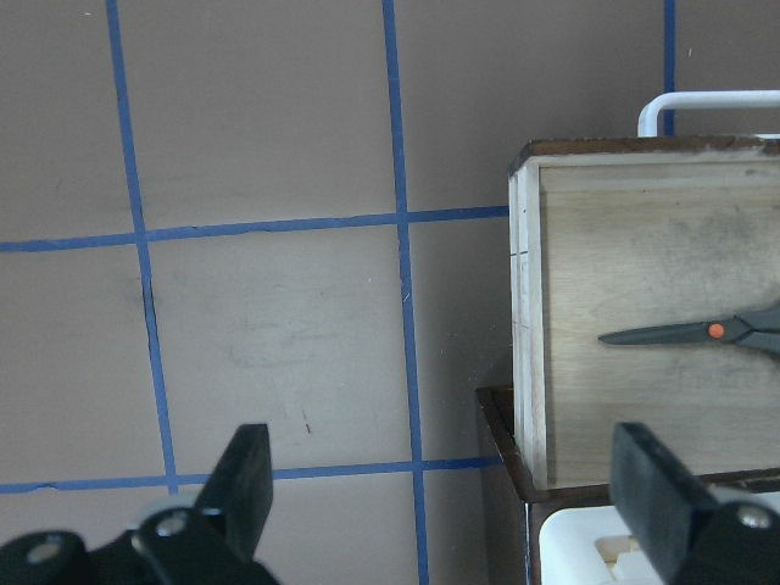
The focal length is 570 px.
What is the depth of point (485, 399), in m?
0.503
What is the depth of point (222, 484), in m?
0.114
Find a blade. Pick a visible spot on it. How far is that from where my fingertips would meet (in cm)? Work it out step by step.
Where the fingertips would meet: at (440, 429), depth ≈ 15.9 cm
Blade: at (691, 332), depth ≈ 40.0 cm
Forward = object depth − fingertip depth = 40.0 − 15.9 = 24.1 cm
Right of the fingertips ≈ 19.3 cm
Down from the fingertips ≈ -1.0 cm
Distance = √(forward² + right² + down²) = √(24.1² + 19.3² + (-1.0)²) = 30.9 cm
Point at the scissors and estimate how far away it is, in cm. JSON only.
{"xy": [753, 329], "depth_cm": 39.7}
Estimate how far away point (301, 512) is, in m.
0.555
